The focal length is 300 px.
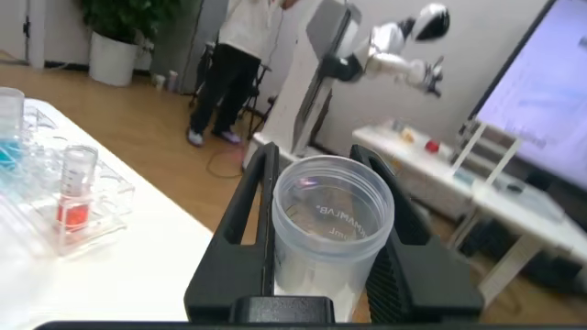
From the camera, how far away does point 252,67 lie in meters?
2.23

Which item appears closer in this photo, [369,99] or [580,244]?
[580,244]

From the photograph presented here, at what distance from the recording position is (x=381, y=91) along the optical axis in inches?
118.19

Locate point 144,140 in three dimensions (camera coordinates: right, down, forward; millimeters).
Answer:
(-1043, -197, 2110)

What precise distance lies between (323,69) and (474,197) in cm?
111.3

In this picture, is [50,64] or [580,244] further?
[50,64]

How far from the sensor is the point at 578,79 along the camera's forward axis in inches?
80.10

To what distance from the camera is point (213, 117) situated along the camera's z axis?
299.2cm

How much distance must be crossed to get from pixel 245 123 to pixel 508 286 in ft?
9.04

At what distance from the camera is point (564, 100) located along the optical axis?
6.853 ft

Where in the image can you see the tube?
[332,220]

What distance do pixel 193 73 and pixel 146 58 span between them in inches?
22.64

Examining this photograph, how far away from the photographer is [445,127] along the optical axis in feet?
9.18

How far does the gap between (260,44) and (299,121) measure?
631mm

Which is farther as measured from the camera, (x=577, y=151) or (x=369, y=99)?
(x=369, y=99)

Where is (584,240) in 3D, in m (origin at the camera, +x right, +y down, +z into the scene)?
(1.320, 0.325, 1.326)

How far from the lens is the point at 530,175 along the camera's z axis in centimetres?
241.7

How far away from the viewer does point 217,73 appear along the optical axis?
2.11 m
